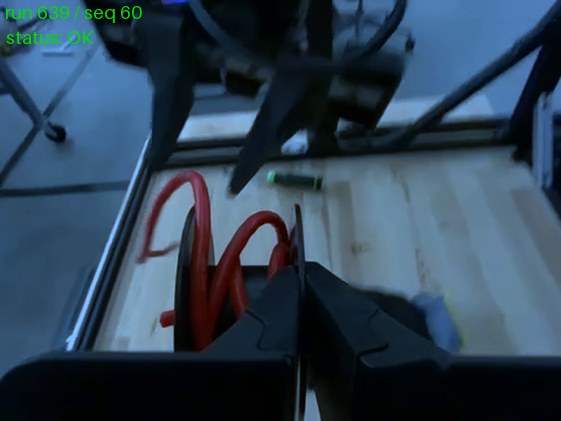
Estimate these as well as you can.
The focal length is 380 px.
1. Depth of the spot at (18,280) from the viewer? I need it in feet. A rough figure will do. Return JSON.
{"result_ft": 5}
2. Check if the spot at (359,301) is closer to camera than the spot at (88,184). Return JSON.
{"result": true}
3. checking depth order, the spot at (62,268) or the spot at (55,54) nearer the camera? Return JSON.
{"result": "spot at (62,268)"}
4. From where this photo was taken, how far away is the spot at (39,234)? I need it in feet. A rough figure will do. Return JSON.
{"result_ft": 6}
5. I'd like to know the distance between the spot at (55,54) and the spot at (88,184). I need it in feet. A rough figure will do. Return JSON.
{"result_ft": 6}
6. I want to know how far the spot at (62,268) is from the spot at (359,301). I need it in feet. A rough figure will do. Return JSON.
{"result_ft": 6}
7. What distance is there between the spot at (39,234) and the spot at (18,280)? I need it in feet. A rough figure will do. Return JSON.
{"result_ft": 1}
